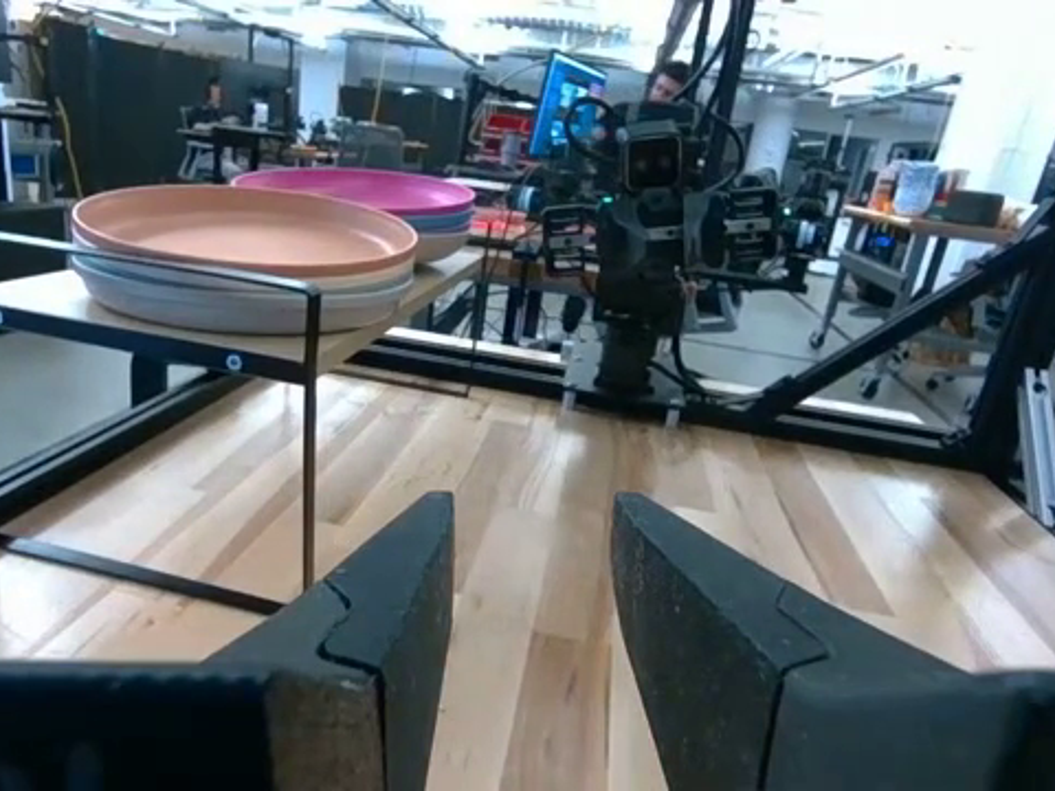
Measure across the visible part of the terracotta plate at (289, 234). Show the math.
Actual span: about 18.1 cm
Edge pixels: (80, 204), (411, 251)
Span in pixels = sqrt((411 - 80)^2 + (251 - 204)^2) = 334 px
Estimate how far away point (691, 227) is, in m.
0.538
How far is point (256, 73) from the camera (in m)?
4.430
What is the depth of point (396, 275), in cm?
38.8
